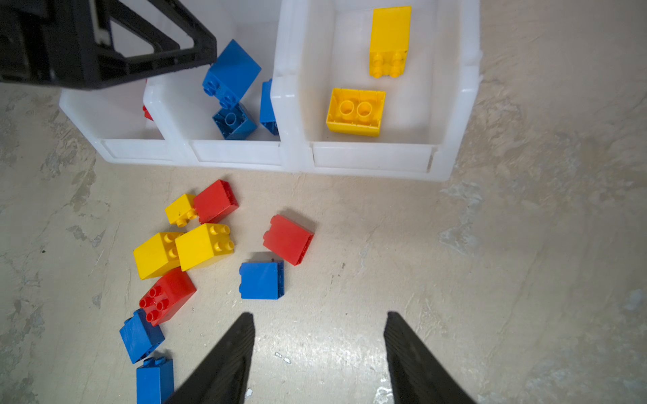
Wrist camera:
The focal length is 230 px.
Measure how much further back the point at (81, 121) is relative to the point at (546, 171). (in millimetres)
53
what is distance of the point at (518, 210) to the camera
(in millimetres)
184
Estimate how far from the lens the tabletop located at (455, 280) is. (in millimetres)
189
Is the point at (578, 334) in front of the point at (235, 178), as seen from the camera? Reply YES or NO.
YES
I want to know how far the point at (252, 186) is from the camera. (in millimetres)
249
the depth at the point at (513, 269), in millimetres?
180
Could you work out the distance between the point at (546, 171) and the tabletop located at (455, 280), in millimetres?
109
